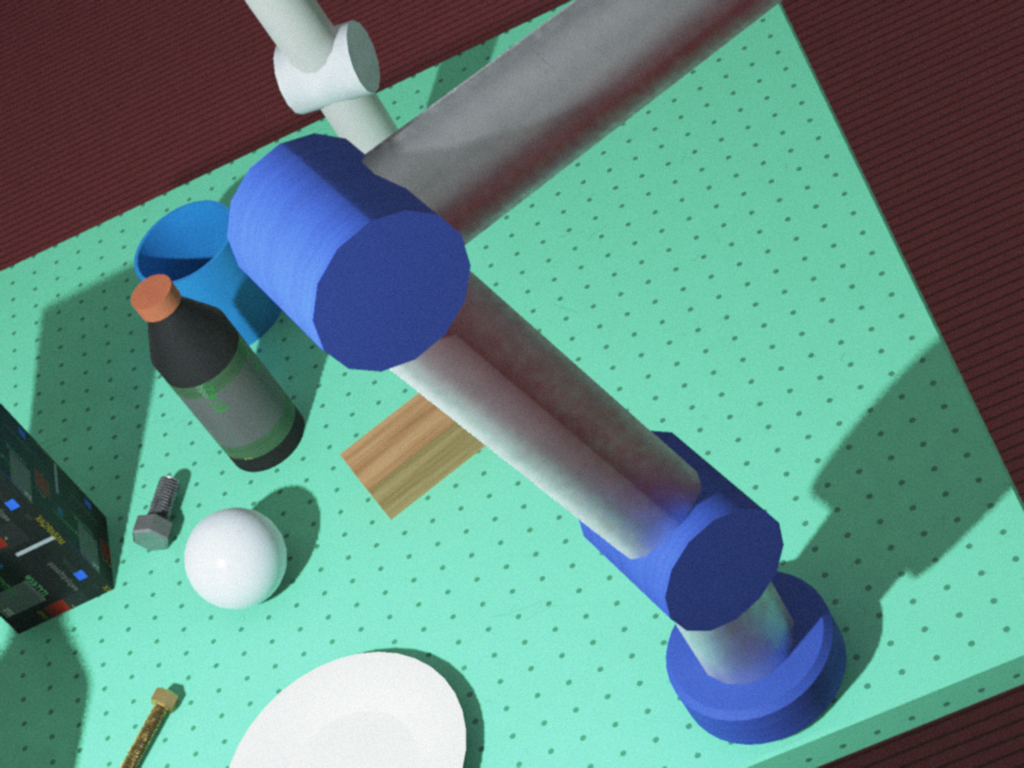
**Does the width of the bottle at pixel x=218, y=376 exceed 0.4 ft?**
no

**depth of the block at pixel x=409, y=454
No need to be exact. Reply in plain English.**
From the lens, the block at pixel x=409, y=454 is about 5 ft away.

